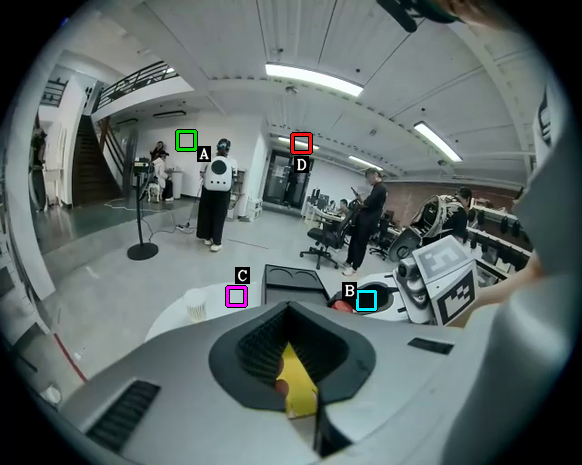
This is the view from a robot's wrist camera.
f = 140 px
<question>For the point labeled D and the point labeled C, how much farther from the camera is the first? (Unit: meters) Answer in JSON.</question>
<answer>{"answer_m": 3.08}</answer>
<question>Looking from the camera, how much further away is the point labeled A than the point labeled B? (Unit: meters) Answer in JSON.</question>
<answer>{"answer_m": 2.67}</answer>
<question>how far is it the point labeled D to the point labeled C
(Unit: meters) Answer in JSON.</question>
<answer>{"answer_m": 4.15}</answer>
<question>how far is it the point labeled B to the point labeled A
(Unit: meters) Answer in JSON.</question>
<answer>{"answer_m": 4.89}</answer>
